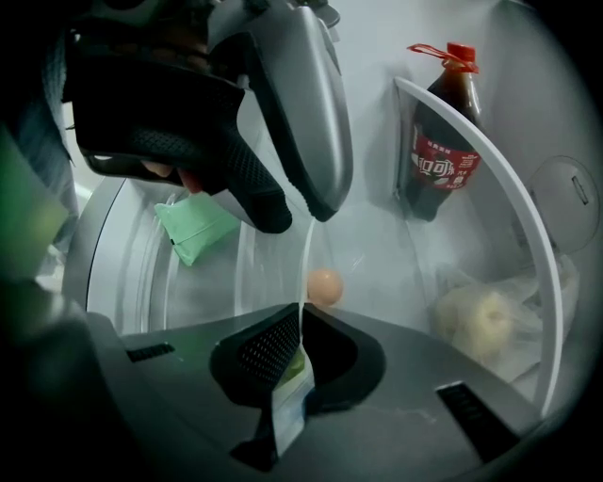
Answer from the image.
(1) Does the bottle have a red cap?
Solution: Yes, it does.
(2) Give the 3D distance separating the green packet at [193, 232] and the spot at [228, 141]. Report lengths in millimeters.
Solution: Best guess: 178 mm.
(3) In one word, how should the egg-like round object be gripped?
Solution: Gently
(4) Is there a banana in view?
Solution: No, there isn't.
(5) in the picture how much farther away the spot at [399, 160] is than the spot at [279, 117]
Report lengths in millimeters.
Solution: Something like 180 mm.
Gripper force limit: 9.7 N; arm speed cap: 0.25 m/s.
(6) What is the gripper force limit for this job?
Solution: The gripper force limit is 9.7 N.
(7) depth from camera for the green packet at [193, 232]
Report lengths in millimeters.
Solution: The depth is 193 mm.
